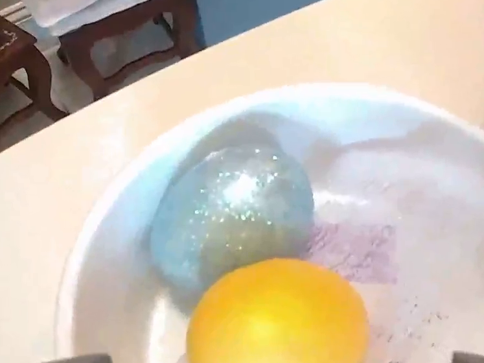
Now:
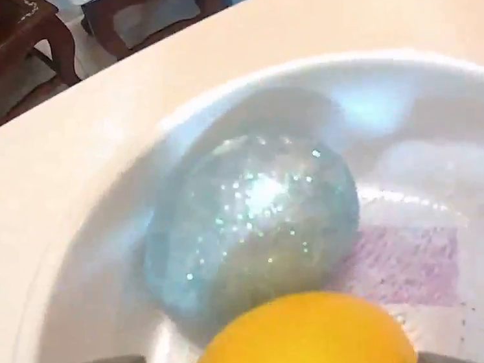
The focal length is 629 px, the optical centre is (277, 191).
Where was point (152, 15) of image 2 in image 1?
[127, 46]
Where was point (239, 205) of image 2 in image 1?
[224, 199]
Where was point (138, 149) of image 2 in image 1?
[148, 157]
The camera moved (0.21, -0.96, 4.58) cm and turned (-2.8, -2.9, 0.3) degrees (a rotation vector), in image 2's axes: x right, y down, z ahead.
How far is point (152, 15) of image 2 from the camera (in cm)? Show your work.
Match in image 1: (127, 46)
Lens distortion: small
With the camera's turn undone = (127, 46) rotated by (2.8, 2.9, -0.3) degrees = (158, 16)
Parallax in x = 158 − 152 = 6 px, too small to triangulate
Depth by eye ≈ 116.6 cm
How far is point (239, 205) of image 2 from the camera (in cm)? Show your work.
Match in image 1: (224, 199)
Lens distortion: small
With the camera's turn undone = (224, 199) rotated by (2.8, 2.9, -0.3) degrees = (256, 168)
Parallax in y = 168 − 205 = -37 px
Pixels from centre = 168 − 191 = -23 px
Depth = (focal length × move down − pixels from centre × move ahead) / parallax = (629 × (-0.96) − (-23) × 4.58) / (-37) = (-603.84 − (-105.34)) / (-37) = -498.5 / (-37) = 13.5 cm
